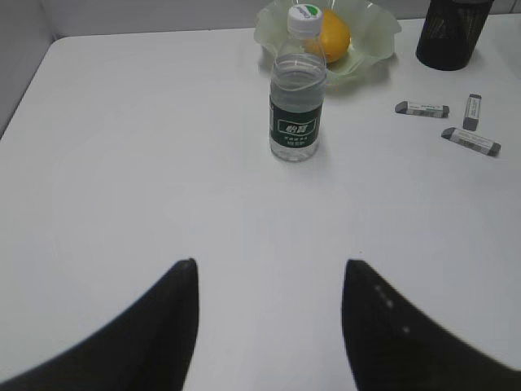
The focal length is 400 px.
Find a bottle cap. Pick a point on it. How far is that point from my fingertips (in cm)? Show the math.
Where the fingertips would meet: pixel (269, 298), depth ≈ 12.0 cm
Bottle cap: pixel (304, 16), depth ≈ 36.3 cm
Forward = object depth - fingertip depth = 36.3 - 12.0 = 24.3 cm
Right of the fingertips ≈ 3.7 cm
Down from the fingertips ≈ -18.3 cm
Distance = sqrt(forward^2 + right^2 + down^2) = sqrt(24.3^2 + 3.7^2 + (-18.3)^2) = 30.6 cm
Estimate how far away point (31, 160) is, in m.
0.490
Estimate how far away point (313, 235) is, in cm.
40.9
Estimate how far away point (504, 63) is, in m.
0.608
